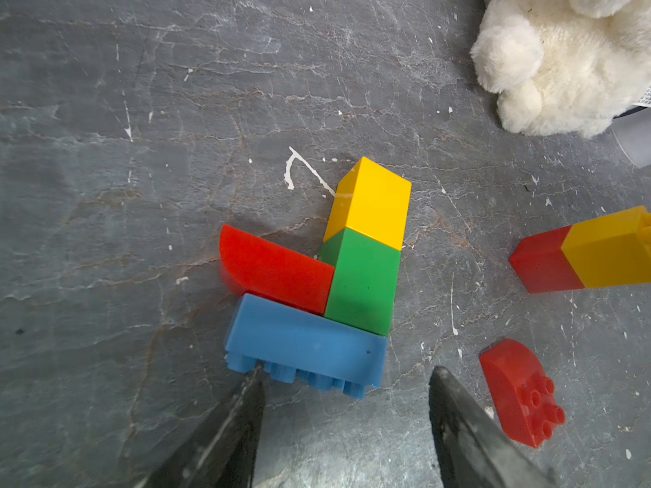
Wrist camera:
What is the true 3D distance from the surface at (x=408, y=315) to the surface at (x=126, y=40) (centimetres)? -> about 20.3 centimetres
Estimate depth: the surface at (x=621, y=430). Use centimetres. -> about 21.1 centimetres
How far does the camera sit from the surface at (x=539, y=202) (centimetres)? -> about 24.3 centimetres
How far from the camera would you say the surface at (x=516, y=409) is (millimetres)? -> about 157 millimetres
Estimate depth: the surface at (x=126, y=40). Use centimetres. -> about 14.1 centimetres
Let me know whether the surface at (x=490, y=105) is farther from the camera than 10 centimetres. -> yes
